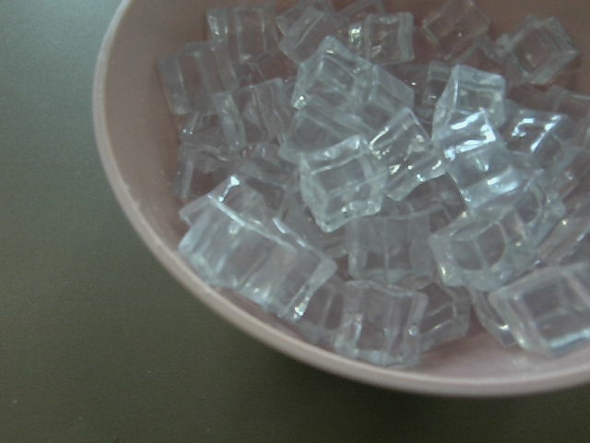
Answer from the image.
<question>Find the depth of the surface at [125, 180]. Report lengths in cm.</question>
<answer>The depth is 13.5 cm.</answer>
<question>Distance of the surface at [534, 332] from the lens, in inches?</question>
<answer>Close to 5.3 in.</answer>
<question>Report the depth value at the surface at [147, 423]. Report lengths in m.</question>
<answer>About 0.180 m.</answer>
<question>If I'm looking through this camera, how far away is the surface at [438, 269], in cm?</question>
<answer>Roughly 15.6 cm from the viewpoint.</answer>
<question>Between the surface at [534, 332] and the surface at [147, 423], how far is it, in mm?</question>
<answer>That's roughly 153 mm.</answer>
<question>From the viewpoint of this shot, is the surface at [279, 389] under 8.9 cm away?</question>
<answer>Nope</answer>
